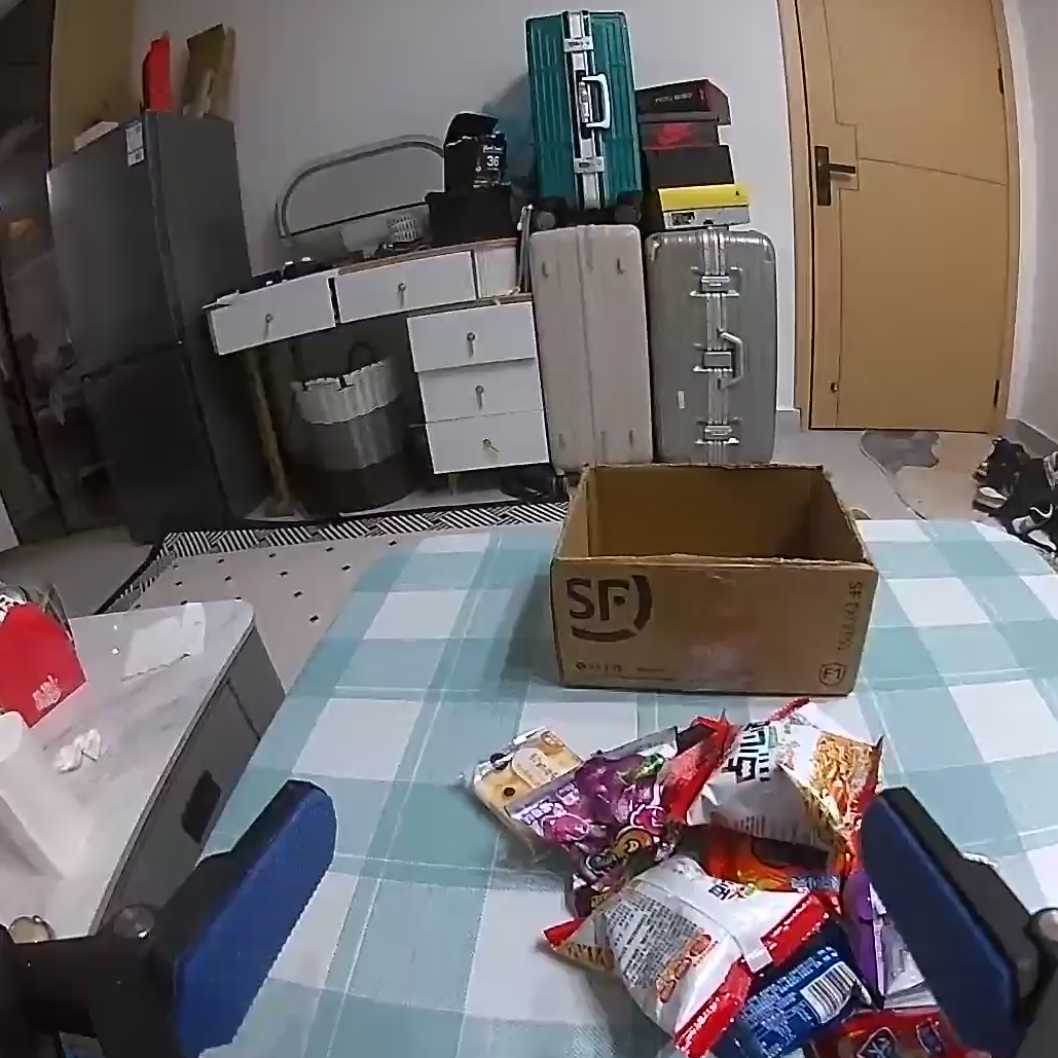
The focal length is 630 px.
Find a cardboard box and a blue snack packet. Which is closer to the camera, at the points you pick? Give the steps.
Cardboard box: pixel (715, 580), depth ≈ 45.2 cm
Blue snack packet: pixel (817, 988), depth ≈ 25.5 cm
Compare the depths: 25.5 < 45.2
Closer to the camera: blue snack packet
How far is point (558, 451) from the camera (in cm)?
210.7
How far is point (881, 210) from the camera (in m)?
2.124
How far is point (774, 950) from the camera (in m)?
0.264
